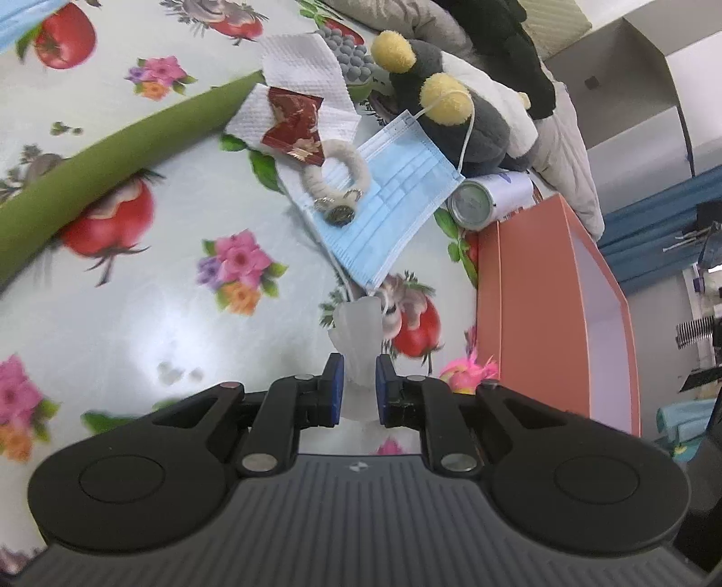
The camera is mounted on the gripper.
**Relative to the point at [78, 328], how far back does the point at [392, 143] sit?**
Estimated 0.177m.

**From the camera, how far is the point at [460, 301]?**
The point at [460, 301] sits about 0.343m away.

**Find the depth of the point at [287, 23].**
0.311m.

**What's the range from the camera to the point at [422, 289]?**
0.312m from the camera.

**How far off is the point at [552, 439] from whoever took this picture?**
It's roughly 0.061m from the lens.

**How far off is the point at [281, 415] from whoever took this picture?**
Its depth is about 0.081m.

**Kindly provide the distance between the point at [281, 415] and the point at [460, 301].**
It's about 0.291m.

